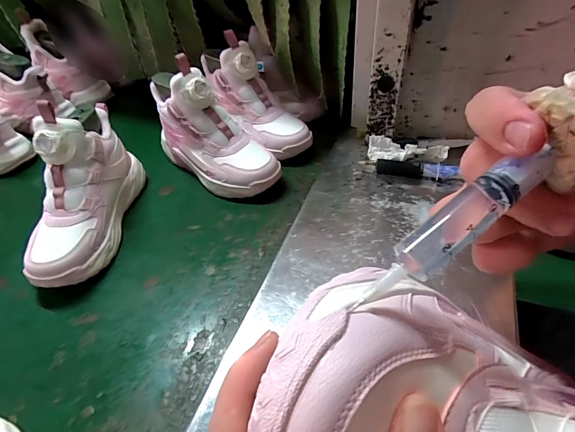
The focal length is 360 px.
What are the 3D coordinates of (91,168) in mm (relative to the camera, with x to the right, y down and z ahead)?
(-232, -57, 435)

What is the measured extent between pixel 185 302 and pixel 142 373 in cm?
7.8

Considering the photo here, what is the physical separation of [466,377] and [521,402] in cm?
2.3

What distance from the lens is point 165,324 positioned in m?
0.38

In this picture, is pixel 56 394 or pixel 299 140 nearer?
pixel 56 394

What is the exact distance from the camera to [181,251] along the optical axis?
1.477 ft

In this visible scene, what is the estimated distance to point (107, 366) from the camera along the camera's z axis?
0.35 m

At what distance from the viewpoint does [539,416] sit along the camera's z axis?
134 millimetres

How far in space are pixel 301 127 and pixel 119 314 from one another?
0.35m

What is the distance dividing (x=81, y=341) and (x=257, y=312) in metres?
0.19

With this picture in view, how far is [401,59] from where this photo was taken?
0.43 m

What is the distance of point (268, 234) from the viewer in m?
0.45

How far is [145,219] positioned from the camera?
50.1 cm

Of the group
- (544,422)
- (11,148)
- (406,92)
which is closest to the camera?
(544,422)

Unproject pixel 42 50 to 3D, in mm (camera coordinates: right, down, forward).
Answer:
(-443, -301, 666)

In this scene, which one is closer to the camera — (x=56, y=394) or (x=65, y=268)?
(x=56, y=394)

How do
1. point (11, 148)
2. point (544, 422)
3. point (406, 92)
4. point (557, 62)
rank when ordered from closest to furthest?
1. point (544, 422)
2. point (557, 62)
3. point (406, 92)
4. point (11, 148)

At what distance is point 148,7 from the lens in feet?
1.86

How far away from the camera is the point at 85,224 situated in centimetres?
42.2

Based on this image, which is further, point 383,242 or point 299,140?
point 299,140

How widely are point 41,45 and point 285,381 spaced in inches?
31.32

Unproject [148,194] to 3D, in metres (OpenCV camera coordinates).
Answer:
(-0.203, -0.032, 0.535)

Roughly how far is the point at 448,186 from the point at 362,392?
1.320ft
